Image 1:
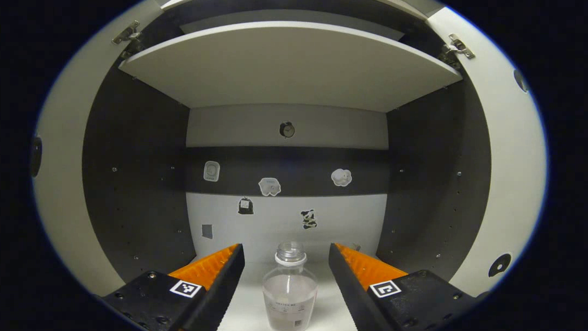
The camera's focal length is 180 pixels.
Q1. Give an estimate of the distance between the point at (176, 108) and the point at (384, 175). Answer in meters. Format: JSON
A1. {"estimate_m": 0.489}

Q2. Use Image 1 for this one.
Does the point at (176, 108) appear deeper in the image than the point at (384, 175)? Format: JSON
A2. {"estimate": false}

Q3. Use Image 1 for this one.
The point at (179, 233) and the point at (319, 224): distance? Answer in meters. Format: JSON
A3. {"estimate_m": 0.304}

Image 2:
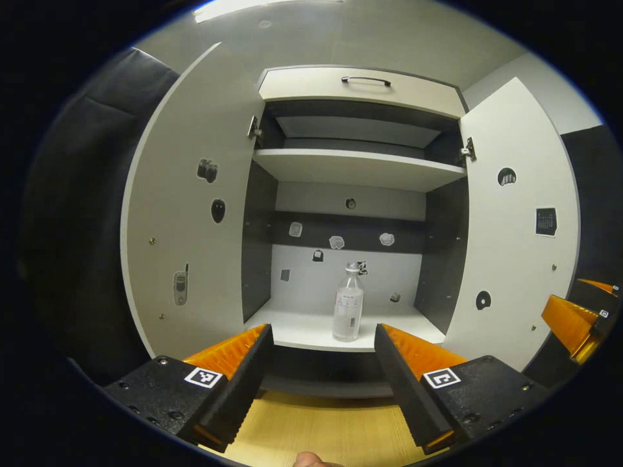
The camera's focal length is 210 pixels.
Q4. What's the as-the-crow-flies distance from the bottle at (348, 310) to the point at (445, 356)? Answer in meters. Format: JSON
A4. {"estimate_m": 0.311}

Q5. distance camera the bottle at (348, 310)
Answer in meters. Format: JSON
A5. {"estimate_m": 0.378}

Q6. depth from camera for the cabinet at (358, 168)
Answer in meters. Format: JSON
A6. {"estimate_m": 0.453}

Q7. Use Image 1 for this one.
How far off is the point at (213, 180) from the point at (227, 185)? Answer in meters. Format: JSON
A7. {"estimate_m": 0.033}

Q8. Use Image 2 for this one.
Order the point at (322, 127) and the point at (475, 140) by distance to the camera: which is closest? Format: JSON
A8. {"estimate": "point at (475, 140)"}

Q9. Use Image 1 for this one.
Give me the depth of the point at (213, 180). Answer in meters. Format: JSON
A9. {"estimate_m": 0.333}

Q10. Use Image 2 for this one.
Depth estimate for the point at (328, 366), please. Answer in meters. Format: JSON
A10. {"estimate_m": 0.475}

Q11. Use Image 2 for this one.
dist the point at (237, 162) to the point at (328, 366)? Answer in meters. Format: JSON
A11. {"estimate_m": 0.614}

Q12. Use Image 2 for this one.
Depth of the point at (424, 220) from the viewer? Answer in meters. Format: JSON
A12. {"estimate_m": 0.585}

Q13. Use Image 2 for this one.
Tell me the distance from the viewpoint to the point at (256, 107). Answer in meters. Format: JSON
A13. {"estimate_m": 0.349}

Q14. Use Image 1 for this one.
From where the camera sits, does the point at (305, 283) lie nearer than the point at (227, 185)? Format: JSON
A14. {"estimate": true}

